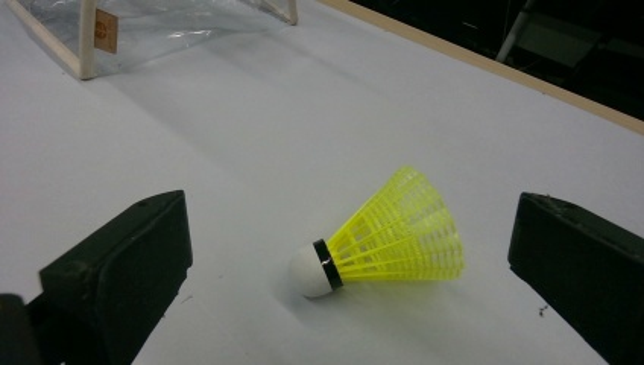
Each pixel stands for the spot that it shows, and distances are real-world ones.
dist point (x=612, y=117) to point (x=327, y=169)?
approx. 35.5 centimetres

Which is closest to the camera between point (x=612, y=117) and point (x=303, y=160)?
point (x=303, y=160)

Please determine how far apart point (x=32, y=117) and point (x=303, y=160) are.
approx. 20.8 centimetres

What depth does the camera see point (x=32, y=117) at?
approx. 24.8 centimetres

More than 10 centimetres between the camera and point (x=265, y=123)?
yes

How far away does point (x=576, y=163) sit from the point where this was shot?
approx. 27.9 centimetres

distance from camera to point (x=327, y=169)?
approx. 24.3 centimetres

